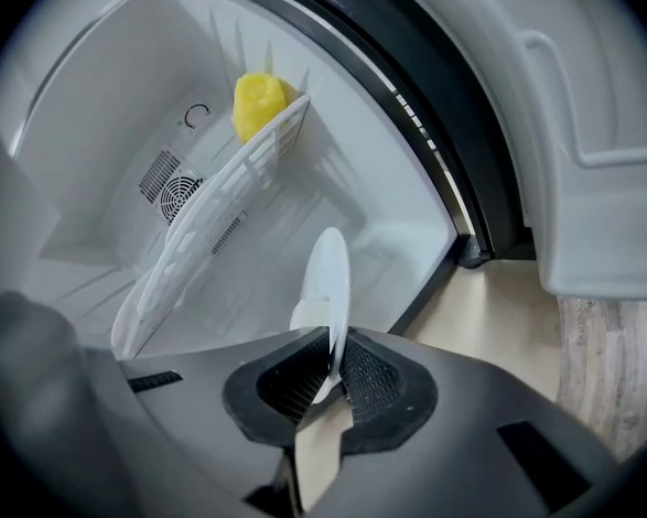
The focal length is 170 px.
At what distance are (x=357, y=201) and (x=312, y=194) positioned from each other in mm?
100

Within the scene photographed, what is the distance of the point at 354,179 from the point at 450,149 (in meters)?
0.111

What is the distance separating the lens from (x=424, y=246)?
142 millimetres

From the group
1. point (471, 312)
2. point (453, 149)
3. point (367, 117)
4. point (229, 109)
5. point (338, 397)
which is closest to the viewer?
point (453, 149)

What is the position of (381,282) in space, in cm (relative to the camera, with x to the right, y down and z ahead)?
(5.7, 2.4, 15.7)

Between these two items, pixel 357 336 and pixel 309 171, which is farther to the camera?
pixel 309 171

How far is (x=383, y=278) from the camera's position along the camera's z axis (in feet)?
0.521

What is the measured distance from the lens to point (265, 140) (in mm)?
109

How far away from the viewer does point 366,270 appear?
0.177 meters

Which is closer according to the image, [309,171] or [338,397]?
[338,397]

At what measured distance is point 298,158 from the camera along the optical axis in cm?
22.0

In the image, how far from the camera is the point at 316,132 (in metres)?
0.136

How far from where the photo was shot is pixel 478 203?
81 millimetres

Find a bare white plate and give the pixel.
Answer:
(329,290)

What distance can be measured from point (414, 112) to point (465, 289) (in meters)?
0.164

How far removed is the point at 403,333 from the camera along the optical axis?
0.162 meters

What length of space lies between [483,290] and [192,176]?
41.7cm

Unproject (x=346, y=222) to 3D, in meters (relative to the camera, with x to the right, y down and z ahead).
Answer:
(0.042, -0.068, 0.298)
